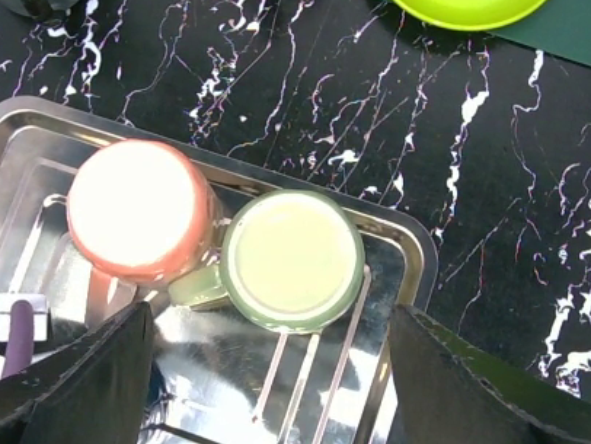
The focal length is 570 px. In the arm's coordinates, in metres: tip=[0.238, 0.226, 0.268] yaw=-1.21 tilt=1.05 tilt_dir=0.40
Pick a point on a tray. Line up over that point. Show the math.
Tray: pixel (262, 440)
Where the gripper would land: (295, 333)
Error right in the picture ≈ -0.026 m
Error up in the picture ≈ -0.069 m
Picture right, in the arm's axes = (cos(yaw), sin(yaw)) = (cos(-1.21), sin(-1.21)) = (0.353, -0.936)
Picture up, in the arm's axes = (-sin(yaw), cos(yaw)) = (0.936, 0.353)
Move = error right × picture right + error up × picture up = -0.026 × (0.353, -0.936) + (-0.069) × (0.936, 0.353) = (-0.074, 0.000) m
New position = tip + move = (0.238, 0.226) + (-0.074, 0.000) = (0.164, 0.226) m
Length of the move = √((-0.074)² + 0.000²) = 0.074 m
Lined up before the move (within 0.02 m)? 0.074 ≥ 0.02, so no
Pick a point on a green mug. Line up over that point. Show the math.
Green mug: pixel (288, 267)
Where the gripper would land: (295, 333)
Error right in the picture ≈ -0.002 m
Error up in the picture ≈ 0.036 m
Picture right, in the arm's axes = (cos(yaw), sin(yaw)) = (cos(-1.21), sin(-1.21)) = (0.353, -0.936)
Picture up, in the arm's axes = (-sin(yaw), cos(yaw)) = (0.936, 0.353)
Move = error right × picture right + error up × picture up = -0.002 × (0.353, -0.936) + 0.036 × (0.936, 0.353) = (0.033, 0.015) m
New position = tip + move = (0.238, 0.226) + (0.033, 0.015) = (0.271, 0.241) m
Length of the move = √(0.033² + 0.015²) = 0.036 m
Lined up before the move (within 0.02 m)? 0.036 ≥ 0.02, so no
